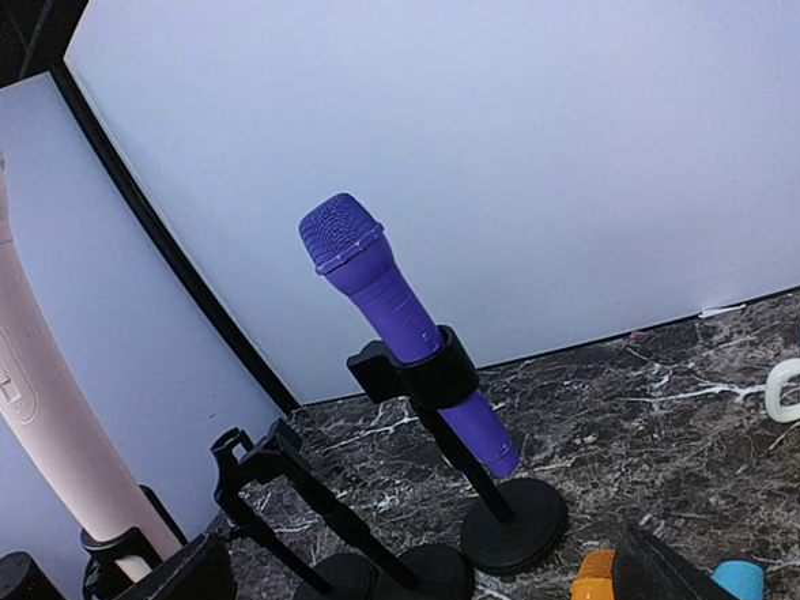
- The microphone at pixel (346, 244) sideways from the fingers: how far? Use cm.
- 4.5 centimeters left
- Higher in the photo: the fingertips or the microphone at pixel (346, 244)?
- the microphone at pixel (346, 244)
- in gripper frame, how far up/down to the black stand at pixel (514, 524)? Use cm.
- 25.3 centimeters down
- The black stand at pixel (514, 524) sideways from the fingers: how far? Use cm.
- 8.5 centimeters right
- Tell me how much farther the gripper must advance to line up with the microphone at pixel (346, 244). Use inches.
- approximately 7.5 inches
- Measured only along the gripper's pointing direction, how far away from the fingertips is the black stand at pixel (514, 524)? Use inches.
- approximately 8.9 inches
